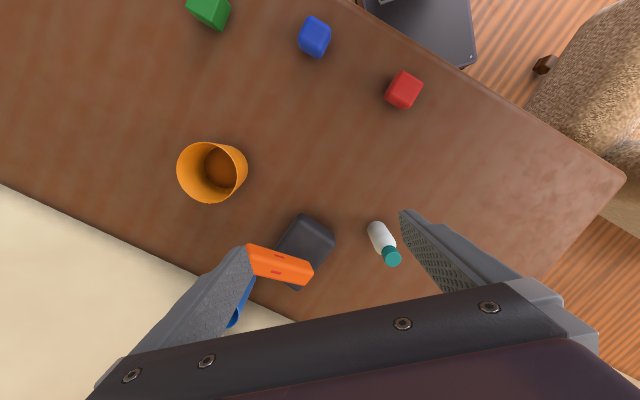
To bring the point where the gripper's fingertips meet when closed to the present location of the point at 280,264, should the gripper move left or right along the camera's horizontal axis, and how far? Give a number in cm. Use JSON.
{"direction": "left", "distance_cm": 6.3}

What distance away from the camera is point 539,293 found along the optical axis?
0.240ft

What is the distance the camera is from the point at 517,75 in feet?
4.080

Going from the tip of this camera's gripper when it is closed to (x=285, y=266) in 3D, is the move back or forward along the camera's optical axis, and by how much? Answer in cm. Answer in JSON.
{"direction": "forward", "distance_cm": 21.2}

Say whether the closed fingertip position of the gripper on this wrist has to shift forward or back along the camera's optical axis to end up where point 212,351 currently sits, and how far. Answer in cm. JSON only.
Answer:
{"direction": "back", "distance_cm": 11.5}

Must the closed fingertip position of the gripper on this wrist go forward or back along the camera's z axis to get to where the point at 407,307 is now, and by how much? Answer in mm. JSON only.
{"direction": "back", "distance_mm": 116}

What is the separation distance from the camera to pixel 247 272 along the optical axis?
0.176 metres

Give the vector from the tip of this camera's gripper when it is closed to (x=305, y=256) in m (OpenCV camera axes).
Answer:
(-0.030, 0.074, 0.293)

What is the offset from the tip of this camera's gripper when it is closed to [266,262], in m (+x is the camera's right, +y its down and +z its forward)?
(-0.081, 0.060, 0.191)

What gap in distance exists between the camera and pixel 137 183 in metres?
0.504

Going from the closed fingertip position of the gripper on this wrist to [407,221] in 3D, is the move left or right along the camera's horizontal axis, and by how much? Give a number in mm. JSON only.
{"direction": "right", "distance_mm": 51}

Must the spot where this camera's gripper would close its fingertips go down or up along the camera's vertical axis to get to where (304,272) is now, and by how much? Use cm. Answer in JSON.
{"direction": "down", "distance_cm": 8.8}

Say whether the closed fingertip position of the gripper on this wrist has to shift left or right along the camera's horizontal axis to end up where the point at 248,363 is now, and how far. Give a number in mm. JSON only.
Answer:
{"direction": "left", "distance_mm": 20}

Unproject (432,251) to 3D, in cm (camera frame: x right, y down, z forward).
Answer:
(5.4, 2.5, 12.3)

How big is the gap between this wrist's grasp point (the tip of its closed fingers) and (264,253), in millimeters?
222

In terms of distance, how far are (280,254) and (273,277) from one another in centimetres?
3.7

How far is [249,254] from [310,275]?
0.118 meters

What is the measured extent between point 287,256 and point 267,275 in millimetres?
46

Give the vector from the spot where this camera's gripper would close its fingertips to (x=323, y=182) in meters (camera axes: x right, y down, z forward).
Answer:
(0.004, -0.066, 0.314)

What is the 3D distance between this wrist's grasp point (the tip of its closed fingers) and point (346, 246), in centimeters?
35.6
